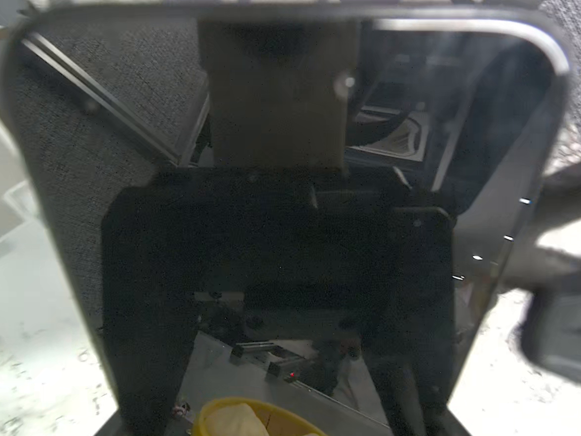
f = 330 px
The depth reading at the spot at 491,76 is 0.048 m.
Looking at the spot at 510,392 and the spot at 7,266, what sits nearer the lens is the spot at 7,266.
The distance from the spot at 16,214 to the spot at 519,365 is 0.428 m.
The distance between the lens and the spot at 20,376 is 0.186 m.
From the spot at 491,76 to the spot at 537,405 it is 0.399 m.
